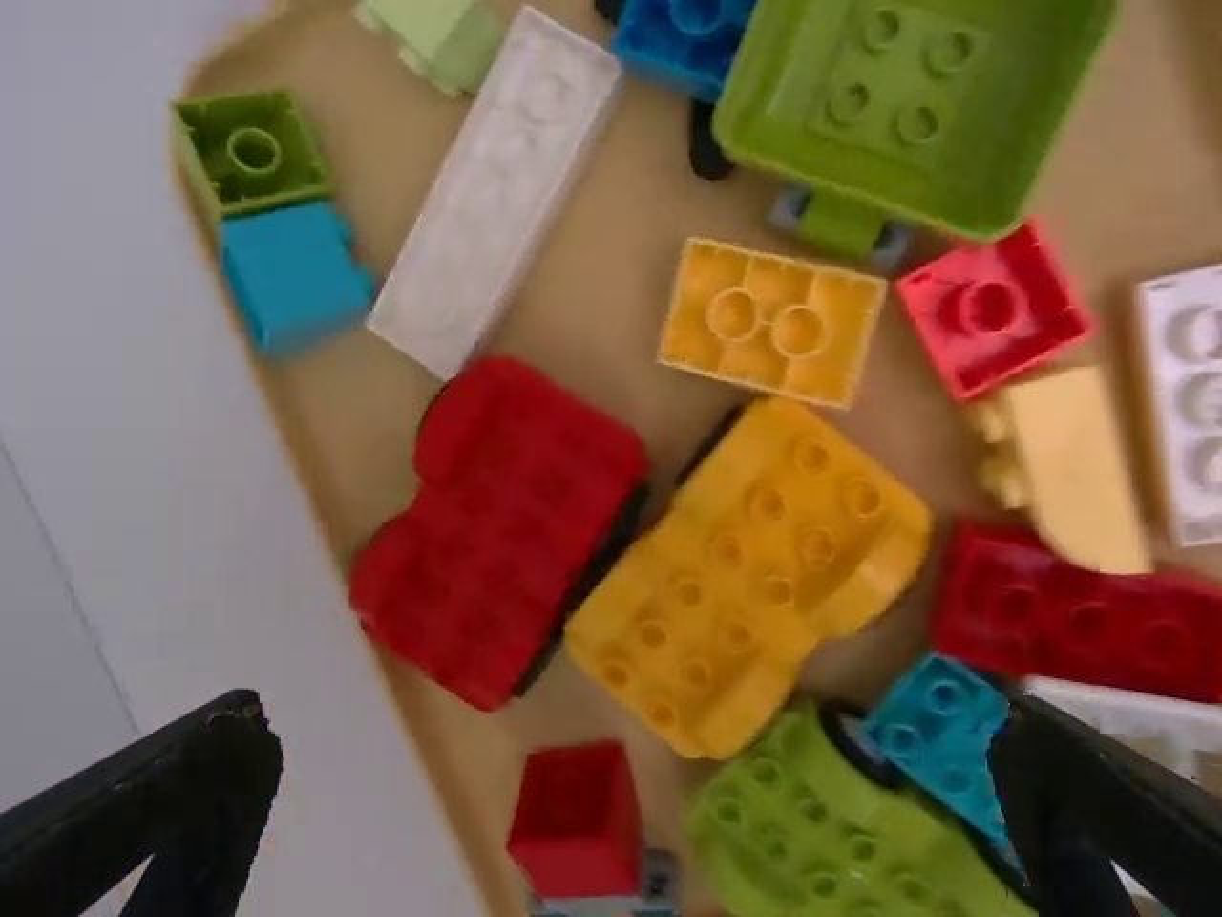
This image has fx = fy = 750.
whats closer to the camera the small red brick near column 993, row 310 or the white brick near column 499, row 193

small red brick

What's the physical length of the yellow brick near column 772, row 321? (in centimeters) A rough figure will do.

5

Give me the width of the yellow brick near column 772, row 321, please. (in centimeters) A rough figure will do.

3

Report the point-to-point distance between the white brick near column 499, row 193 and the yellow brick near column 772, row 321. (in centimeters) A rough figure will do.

8

